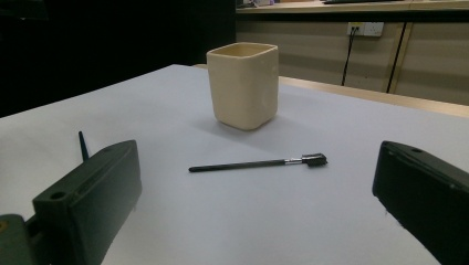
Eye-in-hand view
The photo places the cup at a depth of twelve inches.
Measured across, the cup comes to four inches.
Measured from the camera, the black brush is eleven inches away.
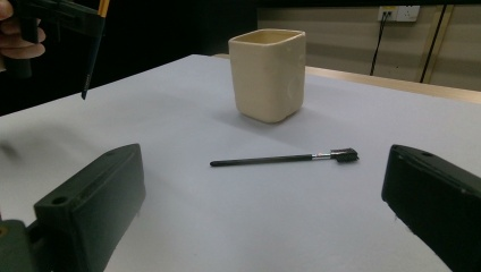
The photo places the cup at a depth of twelve inches.
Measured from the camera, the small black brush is eleven inches away.
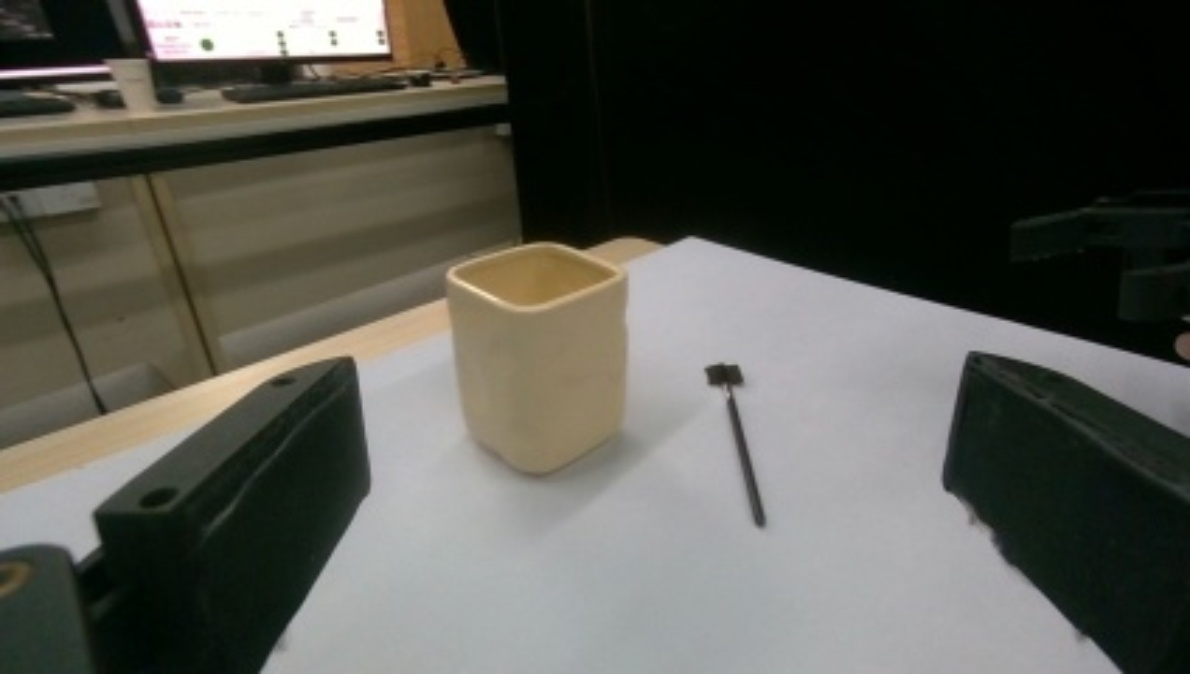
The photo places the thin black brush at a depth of fifteen inches.
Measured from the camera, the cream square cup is twelve inches away.
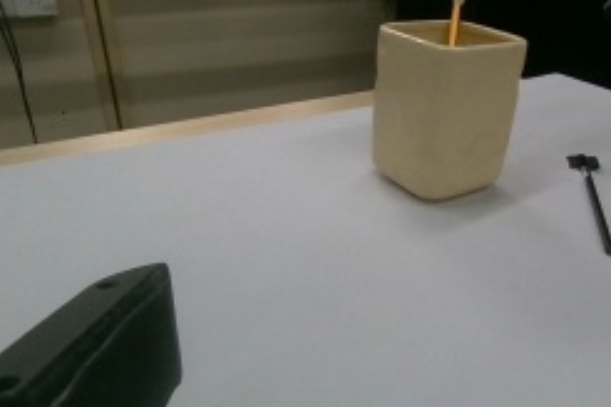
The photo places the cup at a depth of fourteen inches.
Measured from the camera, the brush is sixteen inches away.
